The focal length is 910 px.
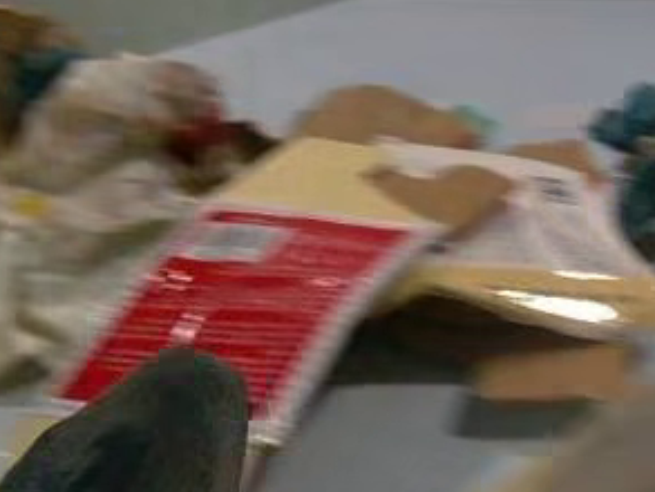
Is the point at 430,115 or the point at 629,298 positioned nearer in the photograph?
the point at 629,298

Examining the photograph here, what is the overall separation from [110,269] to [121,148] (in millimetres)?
40

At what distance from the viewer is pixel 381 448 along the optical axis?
0.774 ft

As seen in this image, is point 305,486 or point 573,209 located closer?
point 305,486

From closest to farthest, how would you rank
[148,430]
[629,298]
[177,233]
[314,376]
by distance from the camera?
1. [148,430]
2. [314,376]
3. [629,298]
4. [177,233]

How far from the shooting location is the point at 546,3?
871 mm

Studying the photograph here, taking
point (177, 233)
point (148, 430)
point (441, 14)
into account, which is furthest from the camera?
point (441, 14)

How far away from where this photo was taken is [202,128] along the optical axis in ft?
1.28

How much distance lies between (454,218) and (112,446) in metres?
0.20

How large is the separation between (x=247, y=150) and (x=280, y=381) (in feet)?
0.63

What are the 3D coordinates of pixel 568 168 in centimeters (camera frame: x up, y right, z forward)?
(3.0, 9.1, 33.9)

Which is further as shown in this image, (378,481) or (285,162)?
(285,162)

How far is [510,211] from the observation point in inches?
11.36

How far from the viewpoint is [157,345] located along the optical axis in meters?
0.25

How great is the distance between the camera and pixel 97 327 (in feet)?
0.88

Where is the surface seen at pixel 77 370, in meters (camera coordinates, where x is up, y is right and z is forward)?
(-0.034, -0.066, 0.256)

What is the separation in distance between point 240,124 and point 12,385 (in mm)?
158

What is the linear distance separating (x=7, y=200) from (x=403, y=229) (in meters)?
0.12

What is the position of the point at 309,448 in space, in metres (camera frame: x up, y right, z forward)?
(-0.053, -0.005, 0.241)

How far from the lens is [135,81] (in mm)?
317

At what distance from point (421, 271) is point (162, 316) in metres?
0.07

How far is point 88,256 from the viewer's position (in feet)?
1.00

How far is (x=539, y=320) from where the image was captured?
9.49 inches
